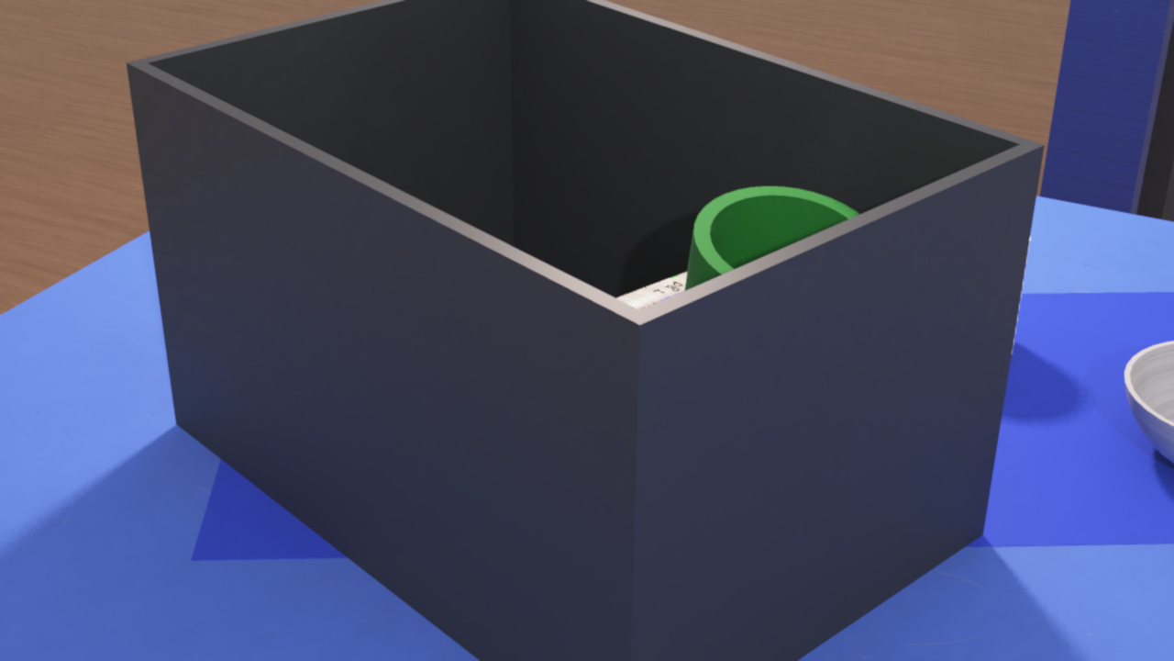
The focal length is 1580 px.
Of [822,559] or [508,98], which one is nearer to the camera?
[822,559]

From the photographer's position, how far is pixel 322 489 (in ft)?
2.650

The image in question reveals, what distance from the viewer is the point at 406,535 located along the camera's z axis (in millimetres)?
756

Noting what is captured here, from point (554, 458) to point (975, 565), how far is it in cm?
28.0

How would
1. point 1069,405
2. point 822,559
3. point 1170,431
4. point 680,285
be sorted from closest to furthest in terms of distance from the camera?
point 822,559 < point 680,285 < point 1170,431 < point 1069,405

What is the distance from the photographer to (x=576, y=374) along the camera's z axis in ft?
2.005

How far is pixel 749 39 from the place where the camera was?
3987 mm

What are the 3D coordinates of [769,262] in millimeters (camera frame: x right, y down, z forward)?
(71, -27, 618)

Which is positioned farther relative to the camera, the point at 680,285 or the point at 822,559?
the point at 680,285

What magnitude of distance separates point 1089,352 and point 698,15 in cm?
326.9

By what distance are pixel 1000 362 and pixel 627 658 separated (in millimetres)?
254

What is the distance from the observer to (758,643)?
0.713 m

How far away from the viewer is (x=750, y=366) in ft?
2.067

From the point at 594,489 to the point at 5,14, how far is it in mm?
3915

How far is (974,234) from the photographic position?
71.3 cm

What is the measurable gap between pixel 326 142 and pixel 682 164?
20.6 centimetres

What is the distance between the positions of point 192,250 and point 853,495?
0.366m

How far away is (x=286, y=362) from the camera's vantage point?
2.596 ft

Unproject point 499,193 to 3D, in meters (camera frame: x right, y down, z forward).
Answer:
(-0.057, -0.089, 1.023)

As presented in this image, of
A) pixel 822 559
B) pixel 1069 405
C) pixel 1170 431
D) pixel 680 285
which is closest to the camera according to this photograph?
pixel 822 559

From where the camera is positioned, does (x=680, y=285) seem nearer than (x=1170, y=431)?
Yes

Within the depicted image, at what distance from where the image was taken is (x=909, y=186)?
0.784 meters

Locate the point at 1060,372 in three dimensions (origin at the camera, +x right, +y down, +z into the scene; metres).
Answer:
(0.295, 0.026, 0.983)
